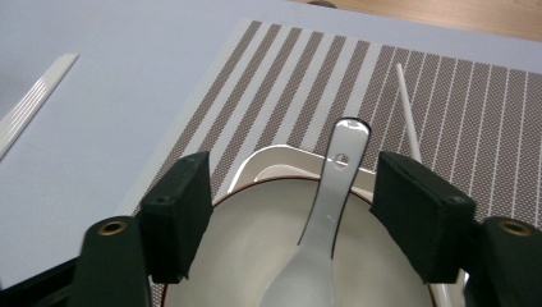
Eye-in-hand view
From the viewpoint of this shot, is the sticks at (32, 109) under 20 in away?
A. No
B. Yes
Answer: B
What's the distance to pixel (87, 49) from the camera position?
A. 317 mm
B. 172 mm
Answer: A
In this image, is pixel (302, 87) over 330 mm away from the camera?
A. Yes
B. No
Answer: B
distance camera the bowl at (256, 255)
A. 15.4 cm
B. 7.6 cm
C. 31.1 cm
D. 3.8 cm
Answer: A
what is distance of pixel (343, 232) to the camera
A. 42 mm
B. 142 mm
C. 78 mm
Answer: B
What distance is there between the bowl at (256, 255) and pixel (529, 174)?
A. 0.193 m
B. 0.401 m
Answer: A
